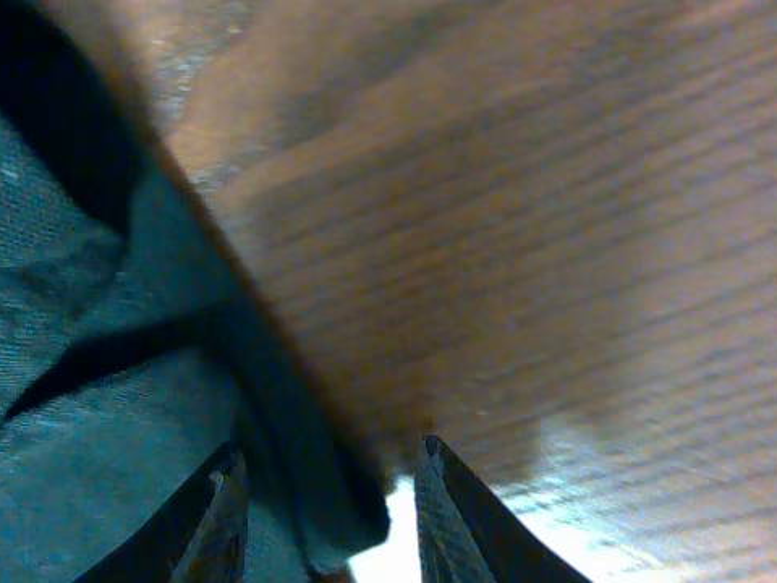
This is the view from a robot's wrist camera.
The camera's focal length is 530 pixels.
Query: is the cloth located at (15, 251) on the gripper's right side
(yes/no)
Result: no
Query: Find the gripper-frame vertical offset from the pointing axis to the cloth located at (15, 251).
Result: up 36 millimeters
